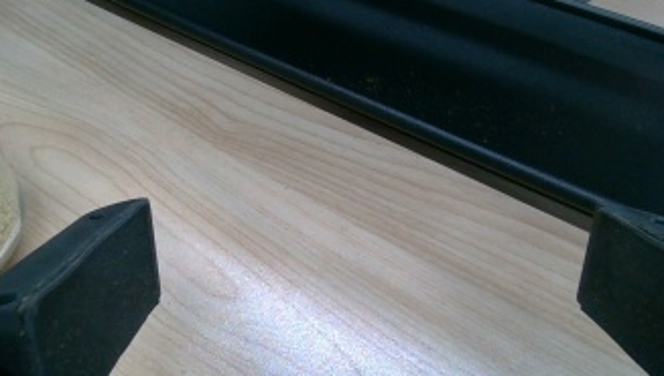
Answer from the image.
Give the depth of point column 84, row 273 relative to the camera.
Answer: Estimated at 2.7 in.
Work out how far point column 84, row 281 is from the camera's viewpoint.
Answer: Maybe 2.7 in.
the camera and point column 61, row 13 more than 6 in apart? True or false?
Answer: True.
